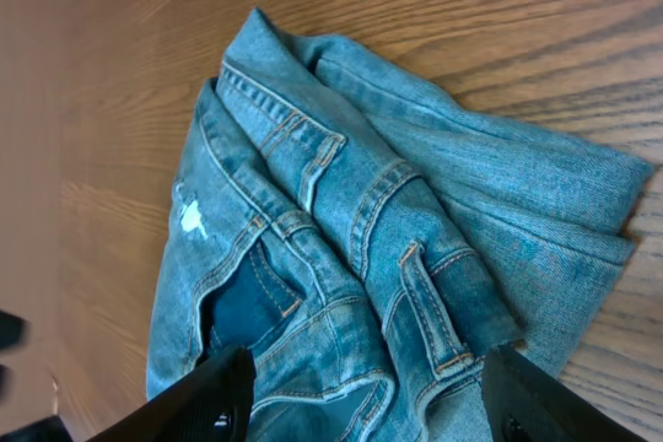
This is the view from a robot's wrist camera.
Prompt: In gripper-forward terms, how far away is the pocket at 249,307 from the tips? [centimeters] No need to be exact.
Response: about 9 cm

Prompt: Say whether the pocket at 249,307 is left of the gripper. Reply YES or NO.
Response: YES

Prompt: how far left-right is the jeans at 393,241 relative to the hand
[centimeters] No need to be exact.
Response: right 1 cm

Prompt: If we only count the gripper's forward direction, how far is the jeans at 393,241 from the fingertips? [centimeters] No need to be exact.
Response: about 6 cm

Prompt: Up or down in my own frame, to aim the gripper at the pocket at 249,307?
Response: down

